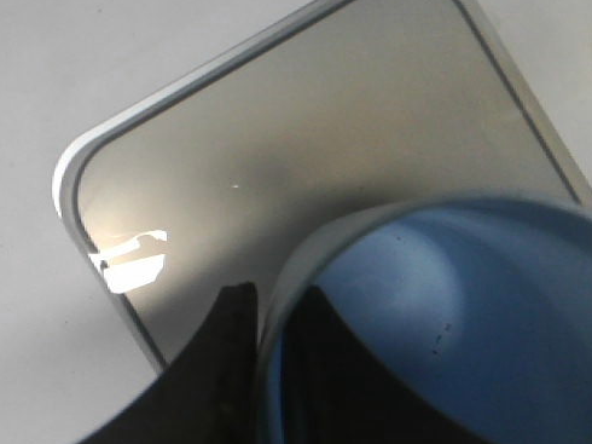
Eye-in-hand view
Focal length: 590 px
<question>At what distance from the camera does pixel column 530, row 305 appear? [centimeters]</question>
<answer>Roughly 15.5 centimeters.</answer>
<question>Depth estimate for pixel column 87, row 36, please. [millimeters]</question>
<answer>About 200 millimeters from the camera.</answer>
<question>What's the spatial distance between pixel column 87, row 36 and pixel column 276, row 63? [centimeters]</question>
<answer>About 7.3 centimeters apart.</answer>
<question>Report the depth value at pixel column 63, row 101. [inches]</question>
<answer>It's roughly 7.8 inches from the lens.</answer>
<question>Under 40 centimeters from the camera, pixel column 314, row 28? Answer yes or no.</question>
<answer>Yes</answer>
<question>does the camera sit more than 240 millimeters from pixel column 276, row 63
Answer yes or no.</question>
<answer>No</answer>
